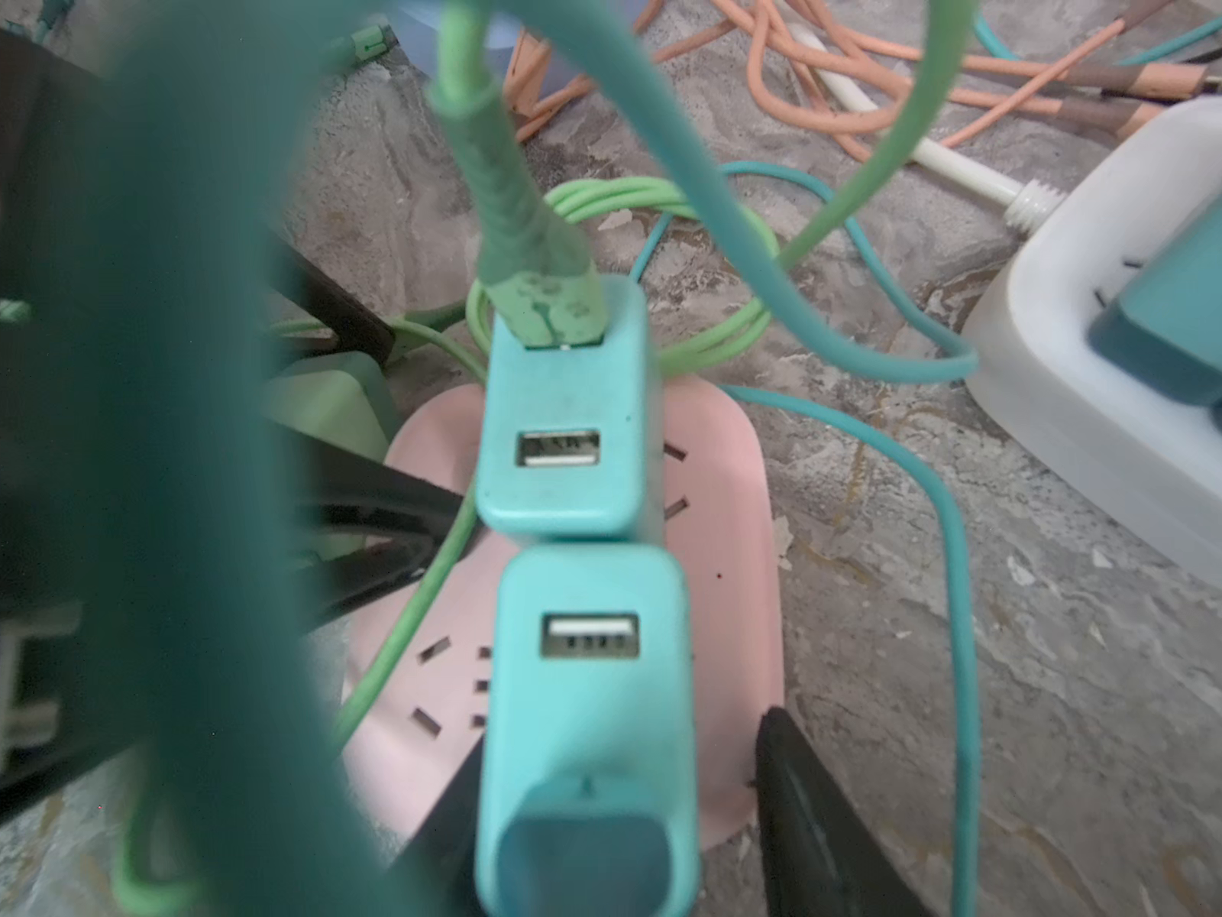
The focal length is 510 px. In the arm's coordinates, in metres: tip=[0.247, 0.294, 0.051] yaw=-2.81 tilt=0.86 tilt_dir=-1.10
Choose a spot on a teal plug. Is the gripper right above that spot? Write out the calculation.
Teal plug: pixel (586, 804)
Going straight down, the gripper lands at: (619, 740)
Gap right in the image: about 0.003 m
Gap up in the image: about -0.001 m
Image right, in the arm's axes = (cos(yaw), sin(yaw)) = (cos(-2.81), sin(-2.81)) = (-0.946, -0.326)
Image up, in the arm's axes = (-sin(yaw), cos(yaw)) = (0.326, -0.946)
Move = gap right * image right + gap up * image up = 0.003 * (-0.946, -0.326) + (-0.001) * (0.326, -0.946) = (-0.003, 0.000) m
New position = tip + move = (0.247, 0.294) + (-0.003, 0.000) = (0.244, 0.294) m
Distance to move = sqrt((-0.003)^2 + 0.000^2) = 0.003 m
Lined up (within 0.02 m)? 0.003 < 0.02, so yes
